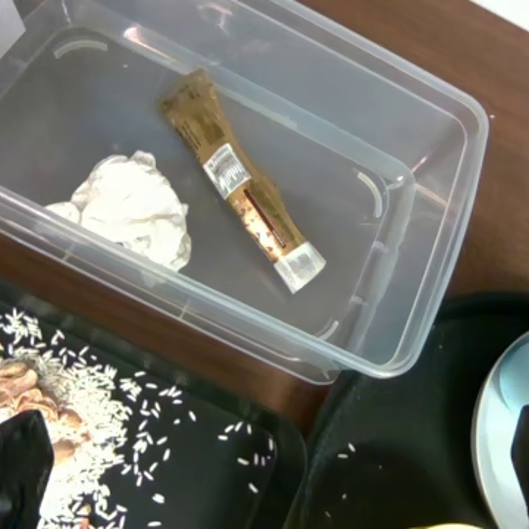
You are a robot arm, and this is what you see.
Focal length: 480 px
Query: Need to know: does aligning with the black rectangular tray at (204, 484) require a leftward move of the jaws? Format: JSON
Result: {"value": true}
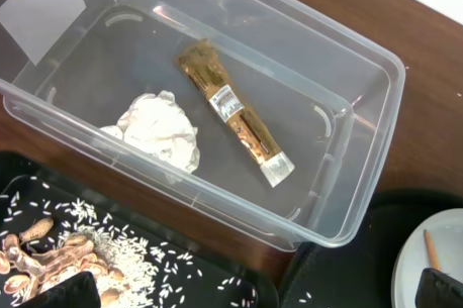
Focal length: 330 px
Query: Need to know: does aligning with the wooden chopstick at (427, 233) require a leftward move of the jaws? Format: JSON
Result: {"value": false}
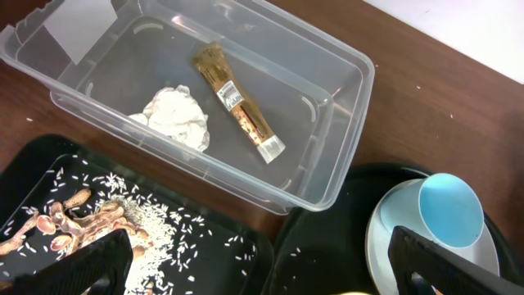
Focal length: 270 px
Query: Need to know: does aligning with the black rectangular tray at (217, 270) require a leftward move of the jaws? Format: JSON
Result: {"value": true}
